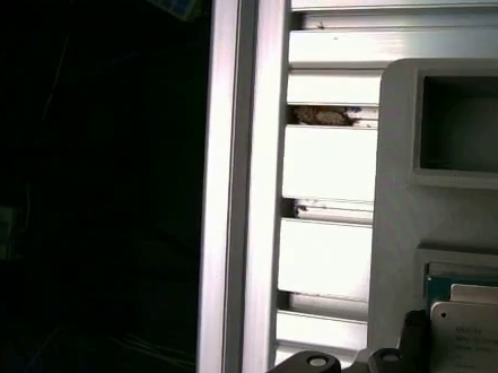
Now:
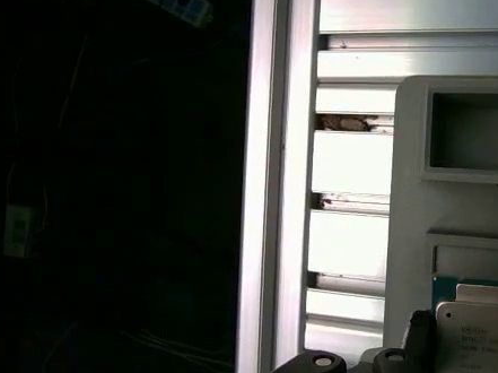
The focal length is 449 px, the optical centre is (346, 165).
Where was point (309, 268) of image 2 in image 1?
[280, 286]
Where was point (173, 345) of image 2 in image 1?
[159, 349]
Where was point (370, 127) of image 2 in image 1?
[352, 121]
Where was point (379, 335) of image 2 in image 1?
hidden
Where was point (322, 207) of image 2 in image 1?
[295, 215]
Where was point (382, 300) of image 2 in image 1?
[364, 324]
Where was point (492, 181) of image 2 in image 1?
out of view
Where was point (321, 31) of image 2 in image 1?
[293, 7]
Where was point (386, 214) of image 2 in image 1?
[370, 223]
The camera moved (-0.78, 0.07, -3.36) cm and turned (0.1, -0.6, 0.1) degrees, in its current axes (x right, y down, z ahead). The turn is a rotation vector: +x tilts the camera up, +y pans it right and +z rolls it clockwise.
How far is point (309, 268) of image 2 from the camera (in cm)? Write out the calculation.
Match in image 1: (280, 286)
Lens distortion: small
Without the rotation = (280, 286) rotated by (-0.1, 0.6, -0.1) degrees = (285, 287)
Parallax in x = 285 − 309 = -24 px
Pixels from centre = 285 − 346 = -61 px
Depth = (focal length × move right − pixels from centre × move ahead) ÷ parallax = (449 × (-0.78) − (-61) × (-3.36)) ÷ (-24) = (-350.22 − 204.96) ÷ (-24) = -555.18 ÷ (-24) = 23.1 cm
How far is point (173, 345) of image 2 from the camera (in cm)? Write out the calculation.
Match in image 1: (159, 349)
Lens distortion: small
Without the rotation = (159, 349) rotated by (-0.1, 0.6, -0.1) degrees = (165, 349)
Parallax in x = 165 − 173 = -8 px, too small to triangulate
Estimated depth ≈ 113.9 cm
